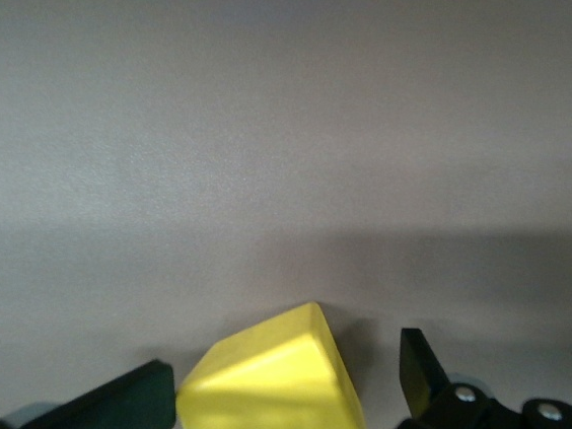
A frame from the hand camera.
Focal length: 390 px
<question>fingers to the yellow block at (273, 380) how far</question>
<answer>41 mm</answer>
